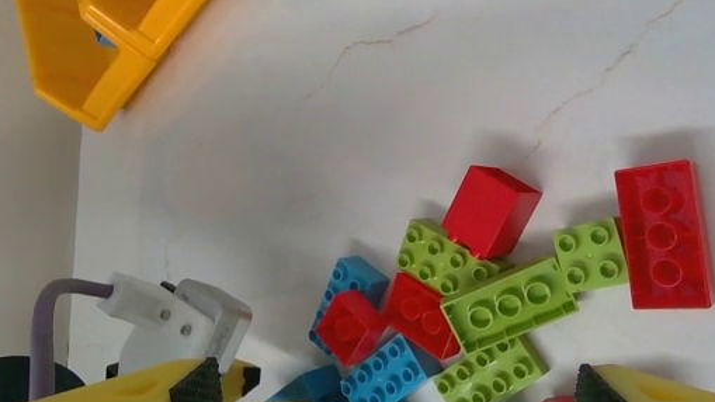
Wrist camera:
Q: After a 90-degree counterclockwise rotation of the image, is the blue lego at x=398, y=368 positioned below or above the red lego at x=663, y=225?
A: below
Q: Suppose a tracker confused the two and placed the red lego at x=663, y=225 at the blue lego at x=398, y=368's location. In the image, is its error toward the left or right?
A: left
